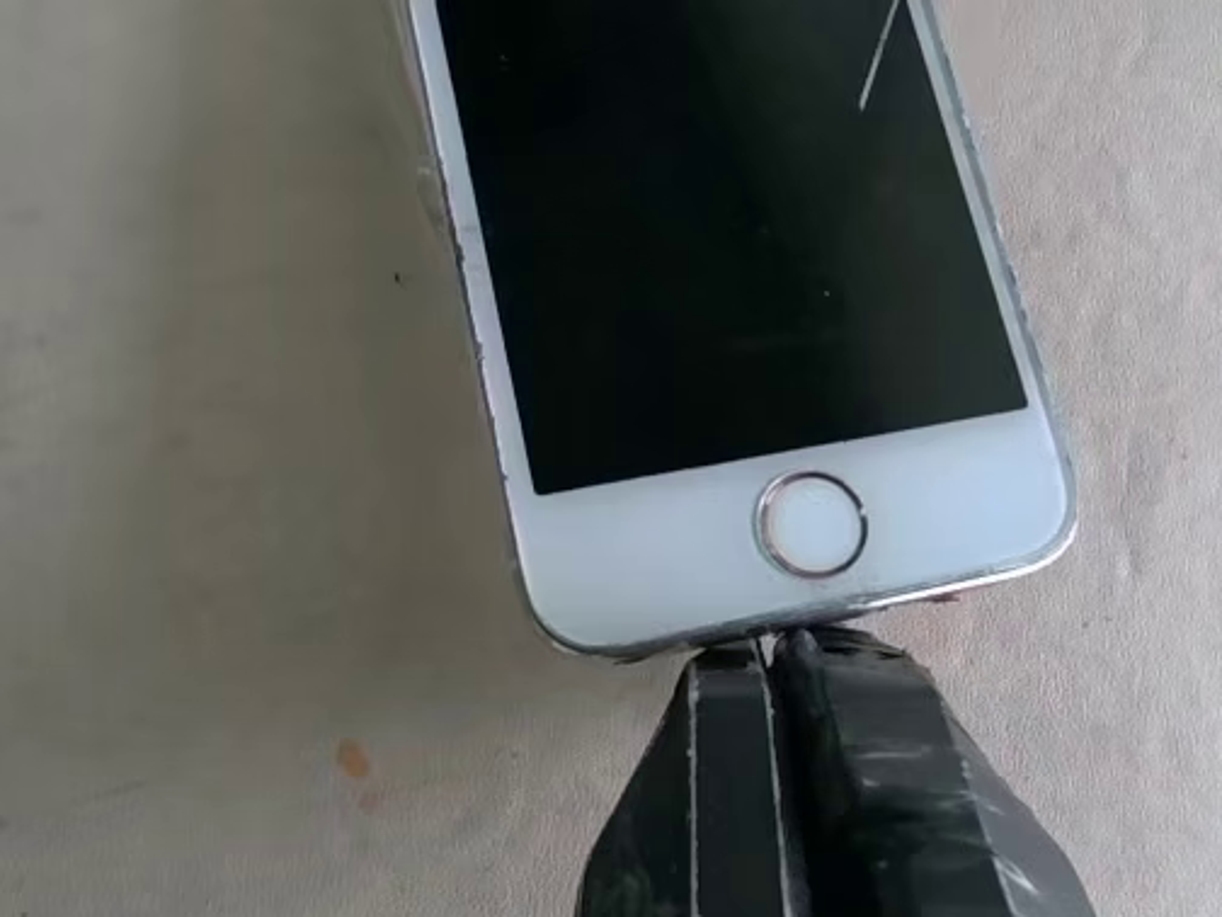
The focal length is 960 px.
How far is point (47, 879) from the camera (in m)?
0.098
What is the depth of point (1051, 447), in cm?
9.9
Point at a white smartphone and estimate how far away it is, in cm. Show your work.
Position in the image: (762, 374)
Edges: (476, 339), (998, 233)
Size in pixels = sqrt((998 - 476)^2 + (339 - 233)^2) = 533 px
Physical size ≈ 5.7 cm
Depth = focal length * physical size / size in pixels = 960 * 5.7 / 533 = 10.3 cm
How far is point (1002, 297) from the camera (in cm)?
10.2
